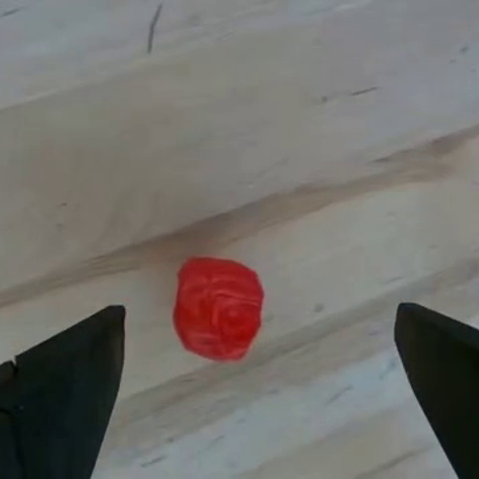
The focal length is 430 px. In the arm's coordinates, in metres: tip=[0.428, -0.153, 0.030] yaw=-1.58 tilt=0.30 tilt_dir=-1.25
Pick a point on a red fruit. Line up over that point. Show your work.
Red fruit: pixel (218, 309)
Spot straight below the gripper: (249, 308)
Gap right in the picture ≈ -0.008 m
Gap up in the picture ≈ 0.000 m
Picture right, in the arm's axes = (cos(yaw), sin(yaw)) = (cos(-1.58), sin(-1.58)) = (-0.009, -1.000)
Picture up, in the arm's axes = (-sin(yaw), cos(yaw)) = (1.000, -0.009)
Move = gap right * picture right + gap up * picture up = -0.008 * (-0.009, -1.000) + 0.000 * (1.000, -0.009) = (0.000, 0.008) m
Target = tip + move = (0.428, -0.153) + (0.000, 0.008) = (0.428, -0.145) m
Length of the move = sqrt(0.000^2 + 0.008^2) = 0.008 m
Lined up before the move (within 0.02 m)? 0.008 < 0.02, so yes
